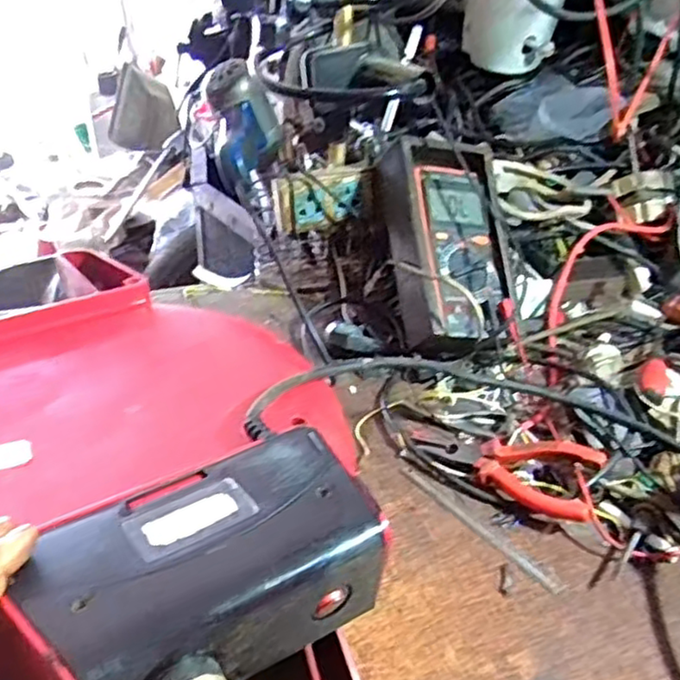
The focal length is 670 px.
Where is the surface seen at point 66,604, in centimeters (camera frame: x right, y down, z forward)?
(-10.9, 10.5, 25.1)

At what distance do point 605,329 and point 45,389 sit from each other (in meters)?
0.555

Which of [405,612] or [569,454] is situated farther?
[569,454]

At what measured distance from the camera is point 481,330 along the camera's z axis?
24.83 inches

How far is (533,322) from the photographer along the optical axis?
0.745 metres

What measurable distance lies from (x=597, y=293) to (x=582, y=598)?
429 mm

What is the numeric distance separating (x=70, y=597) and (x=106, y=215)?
1.915 metres

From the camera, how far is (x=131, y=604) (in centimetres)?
25.2

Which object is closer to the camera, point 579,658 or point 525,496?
point 579,658

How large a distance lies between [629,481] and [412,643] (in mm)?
216

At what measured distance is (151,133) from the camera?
2.389m

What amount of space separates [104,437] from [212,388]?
0.080m

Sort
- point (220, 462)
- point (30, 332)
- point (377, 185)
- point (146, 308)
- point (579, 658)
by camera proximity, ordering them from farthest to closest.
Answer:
point (377, 185), point (146, 308), point (30, 332), point (579, 658), point (220, 462)

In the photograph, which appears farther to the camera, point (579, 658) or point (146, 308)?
point (146, 308)

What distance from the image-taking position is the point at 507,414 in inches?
22.83

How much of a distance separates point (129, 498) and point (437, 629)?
0.721 ft

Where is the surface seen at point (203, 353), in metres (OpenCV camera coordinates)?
(-0.098, 0.010, 0.473)

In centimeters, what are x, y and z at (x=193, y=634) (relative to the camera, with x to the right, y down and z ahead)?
(-5.7, 11.6, 25.0)

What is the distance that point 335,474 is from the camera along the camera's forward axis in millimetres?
326

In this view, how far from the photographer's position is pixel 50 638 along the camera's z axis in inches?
9.30

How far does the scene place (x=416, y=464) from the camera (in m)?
0.538

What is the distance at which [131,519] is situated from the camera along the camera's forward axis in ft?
0.968

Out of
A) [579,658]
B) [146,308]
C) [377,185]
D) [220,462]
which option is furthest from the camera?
[377,185]
